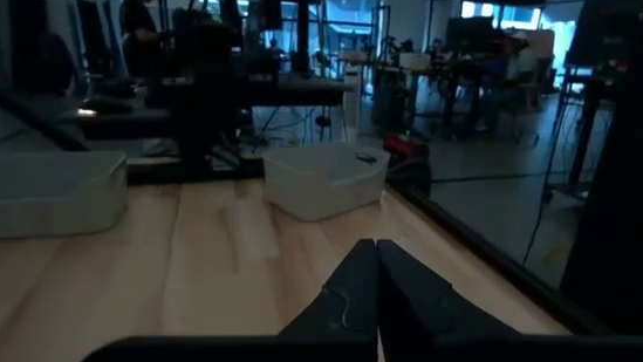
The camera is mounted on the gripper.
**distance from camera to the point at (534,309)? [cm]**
It's 39.2 centimeters away.

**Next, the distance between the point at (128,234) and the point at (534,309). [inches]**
Just about 20.5 inches.

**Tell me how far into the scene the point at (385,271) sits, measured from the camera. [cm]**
Estimated at 8.2 centimeters.

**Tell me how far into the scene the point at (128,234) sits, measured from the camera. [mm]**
Roughly 534 millimeters from the viewpoint.

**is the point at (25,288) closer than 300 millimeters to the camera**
No.

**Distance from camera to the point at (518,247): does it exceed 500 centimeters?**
No.

